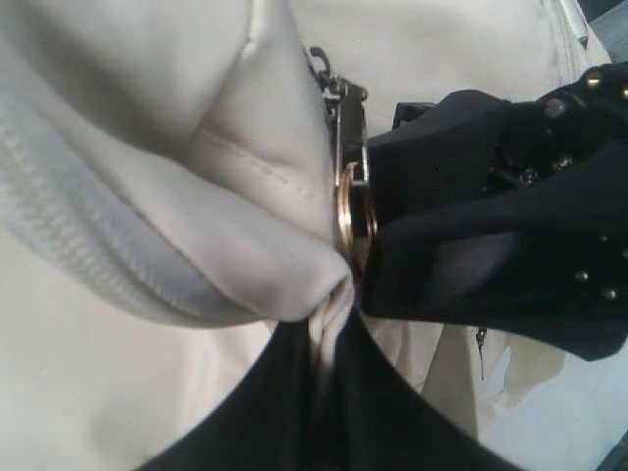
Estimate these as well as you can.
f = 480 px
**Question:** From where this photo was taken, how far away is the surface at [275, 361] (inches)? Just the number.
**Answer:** 3.5

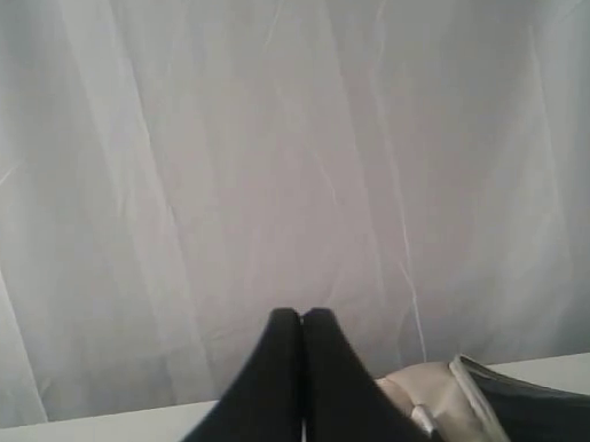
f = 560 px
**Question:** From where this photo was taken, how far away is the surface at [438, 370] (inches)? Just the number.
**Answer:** 15.9

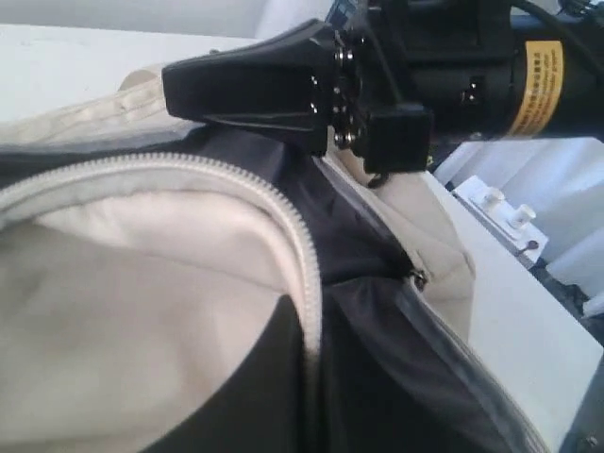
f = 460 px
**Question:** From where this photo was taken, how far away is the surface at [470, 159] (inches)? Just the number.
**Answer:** 86.4

